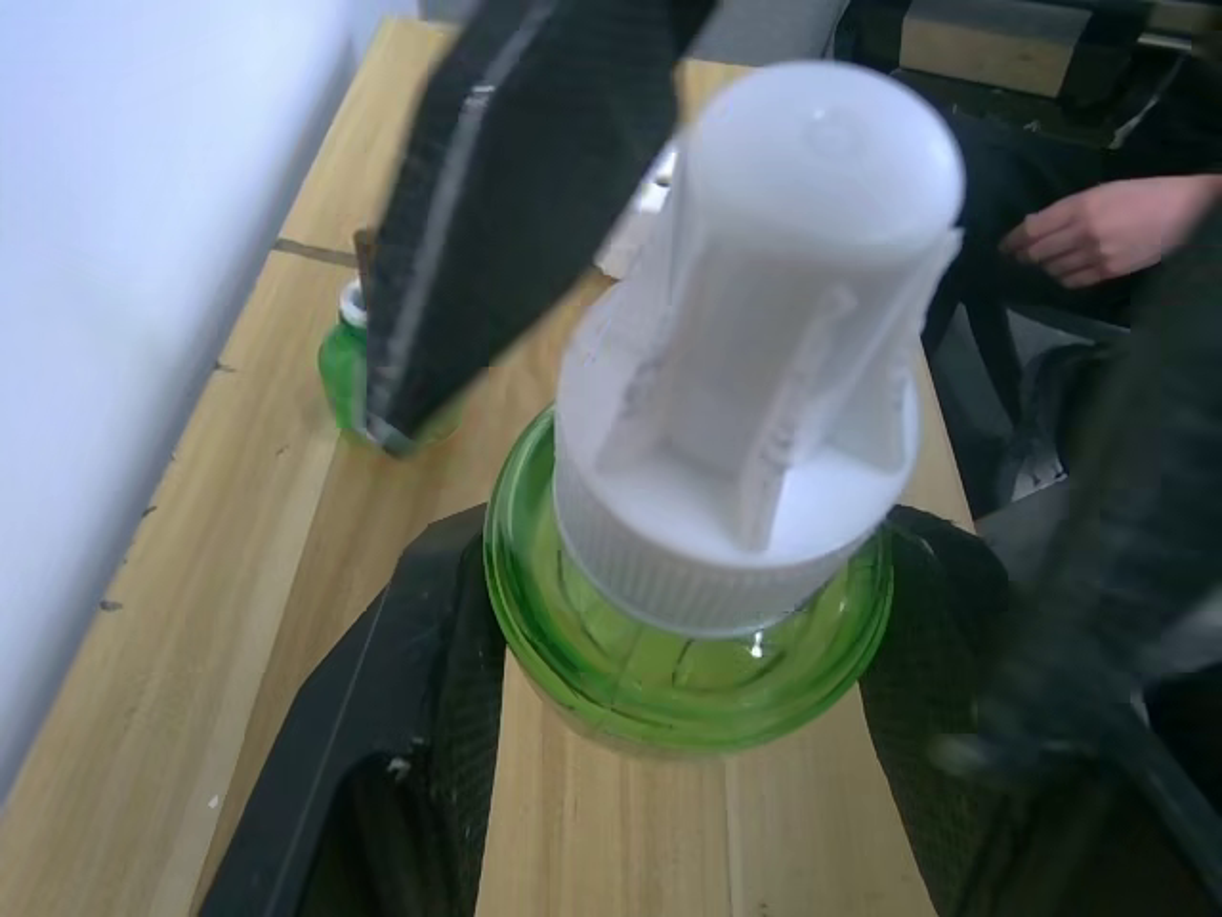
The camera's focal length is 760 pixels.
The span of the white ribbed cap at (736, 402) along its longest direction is 4.5 cm.
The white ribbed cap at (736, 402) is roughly 2.5 cm across.
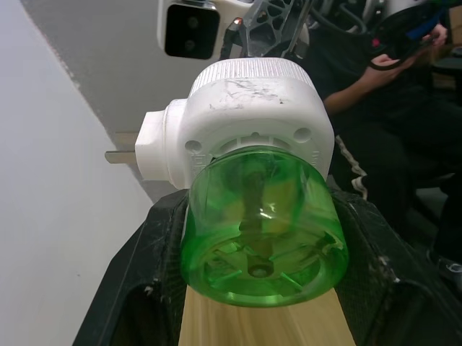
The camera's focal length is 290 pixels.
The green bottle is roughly 3.8 cm across.
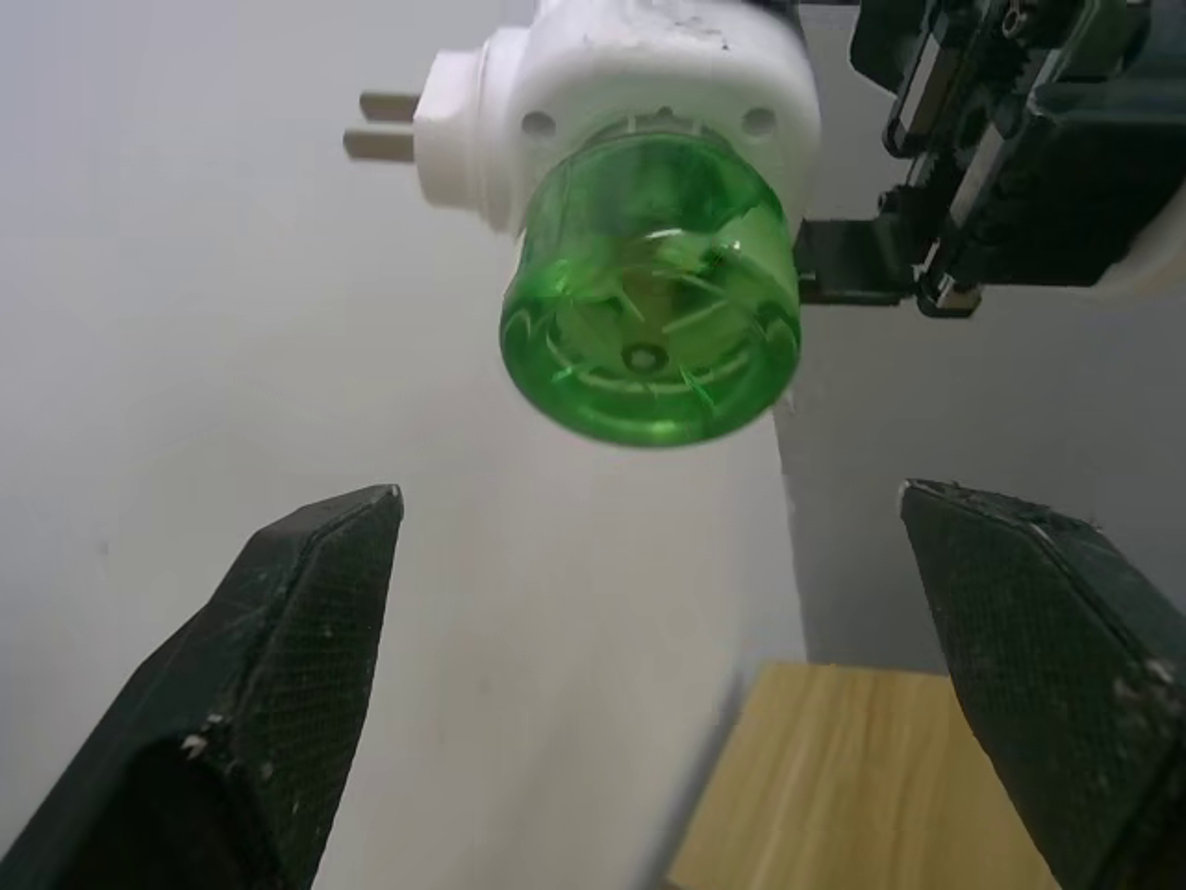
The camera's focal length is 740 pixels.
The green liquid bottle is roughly 3.9 cm across.
